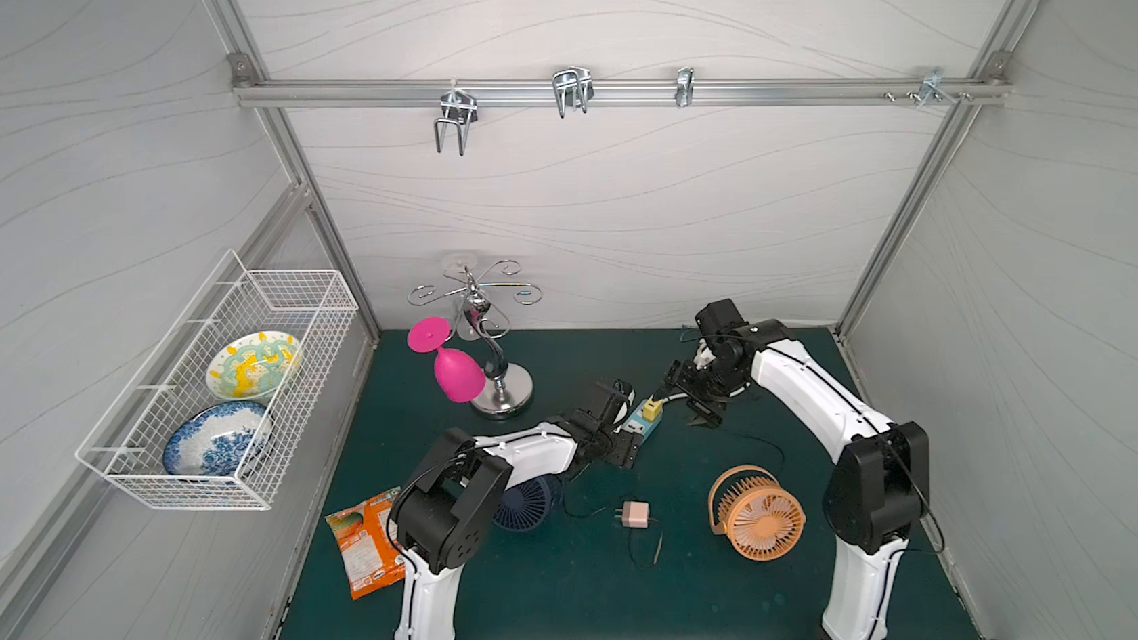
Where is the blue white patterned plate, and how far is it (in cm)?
(212, 441), 63.6 cm
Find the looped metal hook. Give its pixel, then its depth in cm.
(573, 86), 78.2 cm
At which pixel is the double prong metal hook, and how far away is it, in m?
(459, 106), 0.803 m
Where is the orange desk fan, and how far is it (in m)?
(761, 519), 0.823 m
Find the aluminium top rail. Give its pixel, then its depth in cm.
(249, 91), 78.7 cm
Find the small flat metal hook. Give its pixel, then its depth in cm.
(684, 93), 80.0 cm
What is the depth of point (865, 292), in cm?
116.4
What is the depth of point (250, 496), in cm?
57.2
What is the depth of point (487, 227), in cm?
106.5
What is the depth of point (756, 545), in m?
0.83
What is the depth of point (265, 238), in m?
0.83
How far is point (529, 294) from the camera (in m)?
0.89
